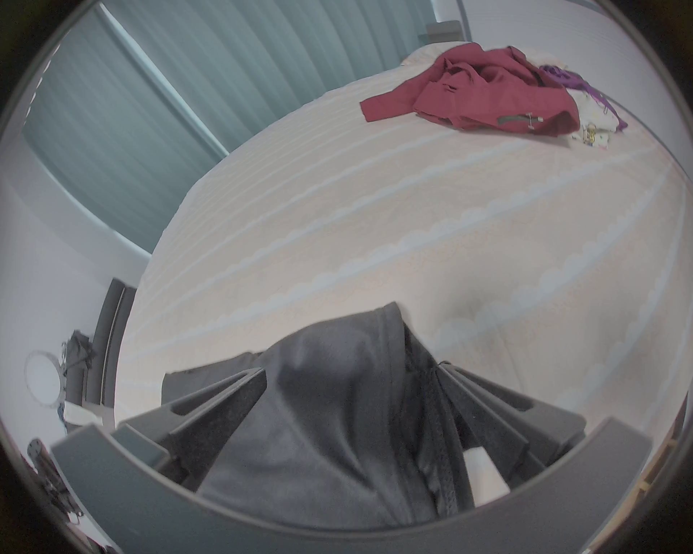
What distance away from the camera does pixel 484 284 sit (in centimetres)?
11.1

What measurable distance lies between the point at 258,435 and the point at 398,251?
0.187 m

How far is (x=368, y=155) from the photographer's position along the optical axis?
238 mm

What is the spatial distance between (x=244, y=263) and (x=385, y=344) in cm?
21.0

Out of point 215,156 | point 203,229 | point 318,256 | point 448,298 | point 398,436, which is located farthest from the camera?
point 215,156

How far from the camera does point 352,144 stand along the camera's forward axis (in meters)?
0.275

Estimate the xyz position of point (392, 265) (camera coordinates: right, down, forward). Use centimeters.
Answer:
(3.7, -0.9, 14.5)

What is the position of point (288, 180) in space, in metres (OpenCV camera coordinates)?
(-0.099, -0.168, 0.296)

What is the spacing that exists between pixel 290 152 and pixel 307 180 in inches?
7.50

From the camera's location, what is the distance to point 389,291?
137 mm

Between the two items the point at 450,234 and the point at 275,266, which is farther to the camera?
the point at 275,266

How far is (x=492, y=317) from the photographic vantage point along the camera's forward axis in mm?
100

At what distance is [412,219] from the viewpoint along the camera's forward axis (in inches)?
6.23

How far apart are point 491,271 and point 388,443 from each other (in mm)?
129

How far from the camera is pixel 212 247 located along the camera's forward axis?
0.998ft

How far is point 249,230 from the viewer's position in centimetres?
26.8

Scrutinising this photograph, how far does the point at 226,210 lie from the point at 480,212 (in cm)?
45.8

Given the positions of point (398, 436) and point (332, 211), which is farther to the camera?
point (332, 211)

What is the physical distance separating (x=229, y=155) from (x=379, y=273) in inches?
47.50

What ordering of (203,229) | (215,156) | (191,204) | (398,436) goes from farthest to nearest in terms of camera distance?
(215,156) > (191,204) > (203,229) > (398,436)

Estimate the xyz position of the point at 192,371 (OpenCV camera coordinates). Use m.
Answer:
(-0.189, 0.116, 0.175)

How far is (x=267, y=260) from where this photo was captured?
21.2 centimetres

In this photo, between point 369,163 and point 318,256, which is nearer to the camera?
point 318,256
